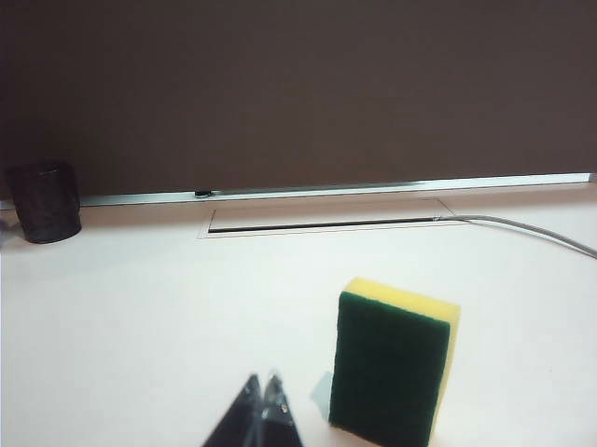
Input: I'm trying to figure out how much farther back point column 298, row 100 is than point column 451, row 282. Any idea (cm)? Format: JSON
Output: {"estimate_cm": 20.2}
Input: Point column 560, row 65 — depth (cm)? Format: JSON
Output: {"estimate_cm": 68.0}
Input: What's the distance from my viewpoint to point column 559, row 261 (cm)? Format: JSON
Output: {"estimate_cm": 51.7}
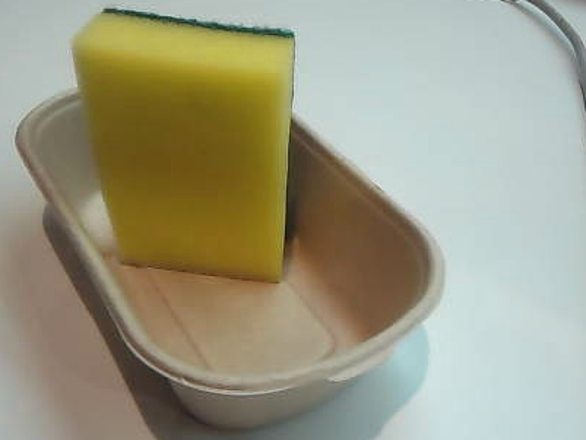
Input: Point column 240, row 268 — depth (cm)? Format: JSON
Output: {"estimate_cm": 27.3}
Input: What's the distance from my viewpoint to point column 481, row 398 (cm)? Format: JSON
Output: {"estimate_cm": 24.3}
